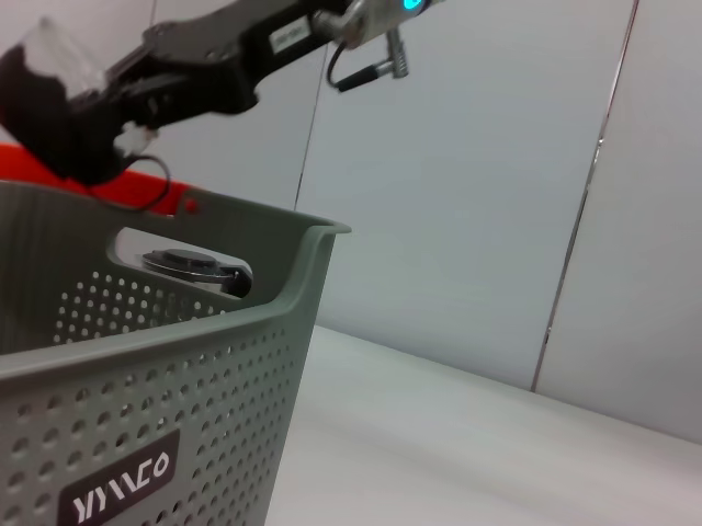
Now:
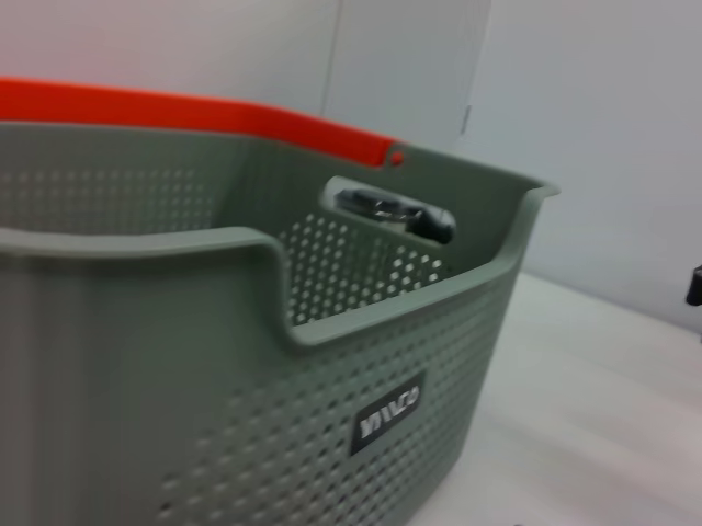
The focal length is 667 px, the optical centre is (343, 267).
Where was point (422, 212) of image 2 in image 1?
[239, 271]
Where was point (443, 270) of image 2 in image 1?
hidden
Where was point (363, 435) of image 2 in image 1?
[79, 519]
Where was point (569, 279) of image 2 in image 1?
[406, 345]
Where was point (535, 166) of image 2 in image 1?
[368, 232]
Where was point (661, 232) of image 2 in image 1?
[486, 294]
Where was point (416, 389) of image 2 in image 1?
[164, 457]
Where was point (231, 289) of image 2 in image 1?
out of view
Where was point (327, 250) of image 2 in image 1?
[116, 311]
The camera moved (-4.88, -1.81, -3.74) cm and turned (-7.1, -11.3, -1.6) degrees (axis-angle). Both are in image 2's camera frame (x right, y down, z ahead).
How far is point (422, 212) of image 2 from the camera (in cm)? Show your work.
Match in image 1: (239, 271)
Lens distortion: small
With the camera's turn undone = (239, 271) rotated by (7.1, 11.3, 1.6) degrees = (372, 187)
Parallax in x = 372 - 422 = -50 px
Pixels from centre = 372 - 343 = 29 px
Depth = (focal length * move right - pixels from centre * move ahead) / parallax = (667 * (-4.88) - 29 * (-3.74)) / (-50) = (-3254.96 - (-108.46)) / (-50) = -3146.5 / (-50) = 62.9 cm
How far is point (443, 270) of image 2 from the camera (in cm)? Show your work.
Match in image 1: hidden, so can't triangulate
Estimated depth ≈ 45.7 cm
